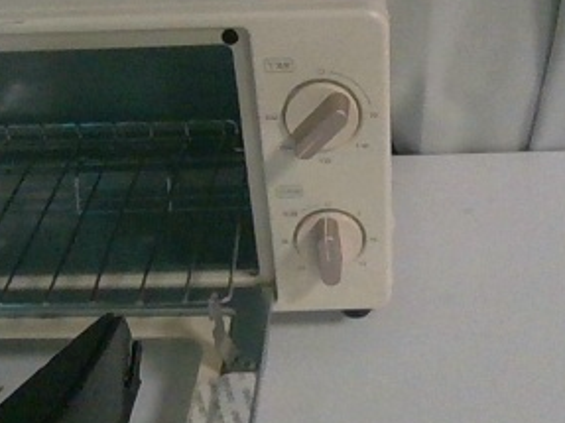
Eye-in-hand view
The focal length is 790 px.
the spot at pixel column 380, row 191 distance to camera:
38.6 cm
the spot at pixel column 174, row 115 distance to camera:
53.4 cm
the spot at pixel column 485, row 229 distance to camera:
53.9 cm
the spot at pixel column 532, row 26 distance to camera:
54.3 cm
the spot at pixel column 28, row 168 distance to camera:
53.7 cm
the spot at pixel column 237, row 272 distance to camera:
43.2 cm
